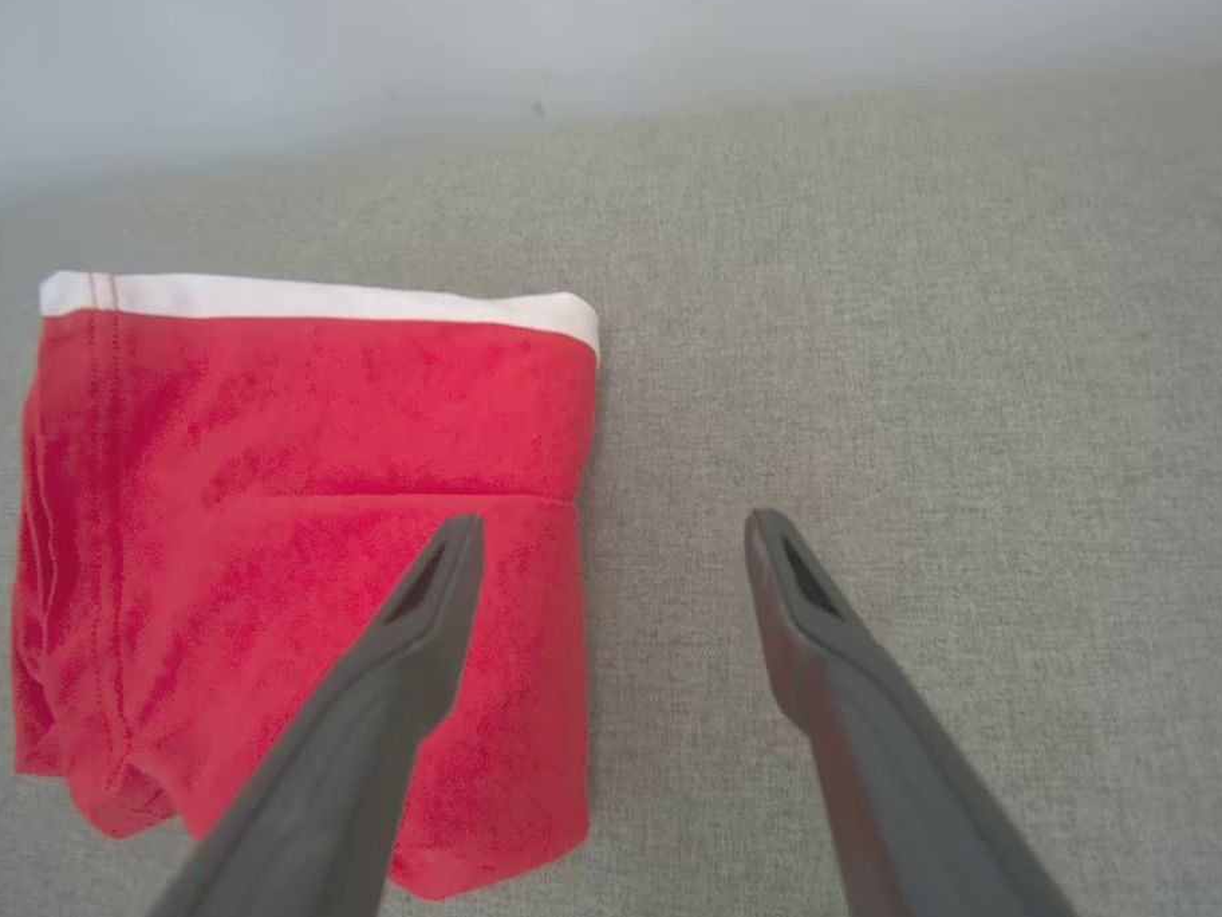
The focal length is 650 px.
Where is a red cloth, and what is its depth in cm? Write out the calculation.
Position in the image: (259, 443)
Opposite edges: (17, 572), (581, 600)
Apparent size = √((581 − 17)² + (600 − 572)²) = 565 px
Physical size ≈ 15.5 cm
Depth = focal length × physical size / apparent size = 650 × 15.5 / 565 = 17.8 cm
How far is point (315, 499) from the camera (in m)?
0.176
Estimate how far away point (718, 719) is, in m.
0.178
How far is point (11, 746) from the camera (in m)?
0.210
